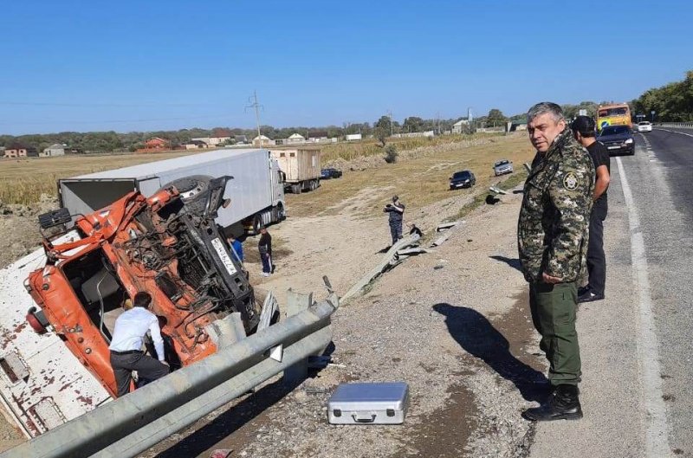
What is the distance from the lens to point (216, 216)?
922 cm

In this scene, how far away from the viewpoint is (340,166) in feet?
200

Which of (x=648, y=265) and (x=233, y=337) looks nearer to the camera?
(x=233, y=337)

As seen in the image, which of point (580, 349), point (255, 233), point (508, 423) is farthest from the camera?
point (255, 233)

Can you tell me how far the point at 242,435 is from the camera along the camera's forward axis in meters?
4.17

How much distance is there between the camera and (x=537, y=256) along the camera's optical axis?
3.97 meters

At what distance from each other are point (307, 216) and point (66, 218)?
23.9 metres

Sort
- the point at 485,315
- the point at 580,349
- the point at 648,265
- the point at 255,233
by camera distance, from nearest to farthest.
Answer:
the point at 580,349 → the point at 485,315 → the point at 648,265 → the point at 255,233

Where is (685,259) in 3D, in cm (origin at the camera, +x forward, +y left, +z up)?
(766, -427, -38)

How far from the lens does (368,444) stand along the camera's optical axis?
3.83 meters

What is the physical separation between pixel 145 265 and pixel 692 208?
386 inches

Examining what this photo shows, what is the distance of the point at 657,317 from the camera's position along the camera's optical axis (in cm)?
567

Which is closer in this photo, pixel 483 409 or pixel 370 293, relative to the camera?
pixel 483 409

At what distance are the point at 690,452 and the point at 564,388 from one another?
771 millimetres

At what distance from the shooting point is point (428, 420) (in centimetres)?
411

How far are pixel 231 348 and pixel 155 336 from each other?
2.48 m

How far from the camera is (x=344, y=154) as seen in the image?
66.6 m

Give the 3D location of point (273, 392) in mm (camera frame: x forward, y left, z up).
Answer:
(4898, 589, -1317)

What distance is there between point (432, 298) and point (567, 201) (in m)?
3.51

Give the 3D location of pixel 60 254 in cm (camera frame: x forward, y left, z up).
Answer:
(711, 334, -30)

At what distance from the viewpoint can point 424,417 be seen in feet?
13.6

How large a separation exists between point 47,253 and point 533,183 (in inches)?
223

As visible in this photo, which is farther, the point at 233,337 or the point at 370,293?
the point at 370,293
